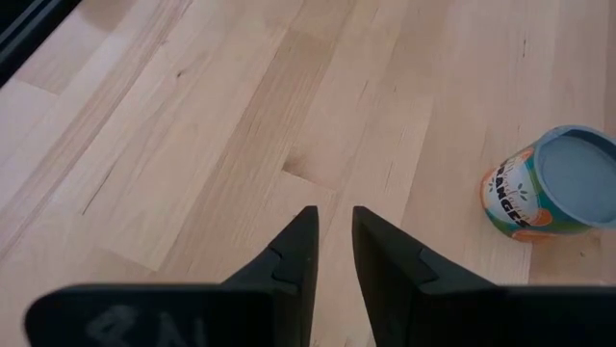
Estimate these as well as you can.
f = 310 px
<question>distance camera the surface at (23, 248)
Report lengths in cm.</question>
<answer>Looks like 20.4 cm.</answer>
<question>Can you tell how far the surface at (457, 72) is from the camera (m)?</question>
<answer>Around 0.273 m.</answer>
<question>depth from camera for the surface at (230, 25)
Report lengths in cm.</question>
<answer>Its depth is about 27.8 cm.</answer>
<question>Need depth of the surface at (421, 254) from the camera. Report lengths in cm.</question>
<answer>Close to 7.0 cm.</answer>
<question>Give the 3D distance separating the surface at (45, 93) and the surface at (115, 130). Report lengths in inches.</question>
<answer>Straight line: 2.7 in.</answer>
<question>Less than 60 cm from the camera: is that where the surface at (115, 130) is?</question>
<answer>yes</answer>
